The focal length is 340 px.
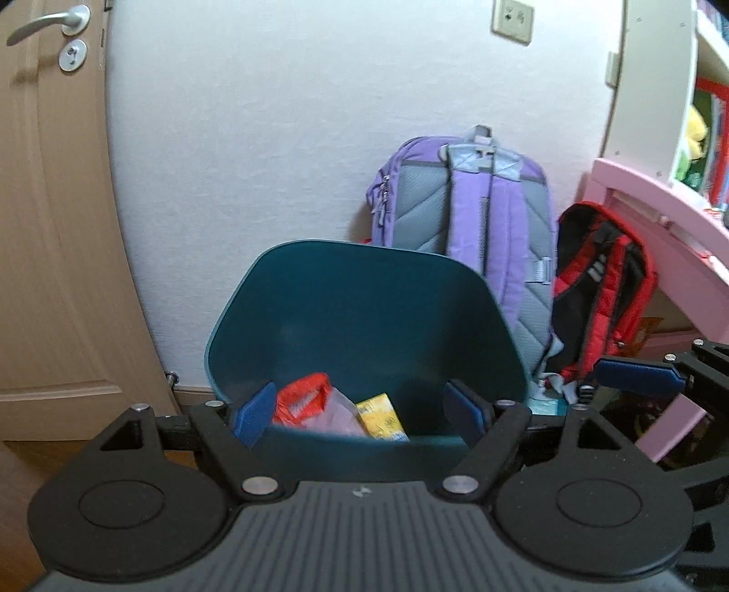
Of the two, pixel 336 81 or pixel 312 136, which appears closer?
pixel 336 81

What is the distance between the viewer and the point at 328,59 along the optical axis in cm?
43.9

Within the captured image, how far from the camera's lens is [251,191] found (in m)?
0.561

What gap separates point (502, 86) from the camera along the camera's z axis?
47.8cm

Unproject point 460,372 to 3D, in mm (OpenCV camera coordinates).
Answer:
(104, 71, 337)

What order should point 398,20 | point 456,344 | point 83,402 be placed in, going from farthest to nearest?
point 83,402 > point 398,20 > point 456,344

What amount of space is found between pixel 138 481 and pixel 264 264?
10.59 inches

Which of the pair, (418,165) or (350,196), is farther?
(350,196)

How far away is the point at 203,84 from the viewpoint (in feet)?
1.412

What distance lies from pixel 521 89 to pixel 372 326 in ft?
1.674

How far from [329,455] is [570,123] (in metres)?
0.710

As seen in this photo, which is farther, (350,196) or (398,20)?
(350,196)

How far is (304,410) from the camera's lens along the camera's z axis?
35.8 centimetres

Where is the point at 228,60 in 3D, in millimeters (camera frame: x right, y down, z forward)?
(-211, -390, 415)

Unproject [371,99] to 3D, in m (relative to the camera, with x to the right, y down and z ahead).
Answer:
(0.020, -0.334, 0.489)

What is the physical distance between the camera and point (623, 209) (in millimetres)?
503

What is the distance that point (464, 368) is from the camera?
329mm

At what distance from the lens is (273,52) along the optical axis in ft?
1.377

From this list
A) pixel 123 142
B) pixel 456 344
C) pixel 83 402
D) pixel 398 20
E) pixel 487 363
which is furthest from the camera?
pixel 83 402

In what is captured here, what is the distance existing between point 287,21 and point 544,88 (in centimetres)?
46.9

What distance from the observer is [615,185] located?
1.608ft

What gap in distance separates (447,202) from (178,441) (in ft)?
1.566

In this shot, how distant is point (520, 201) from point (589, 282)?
0.224 m
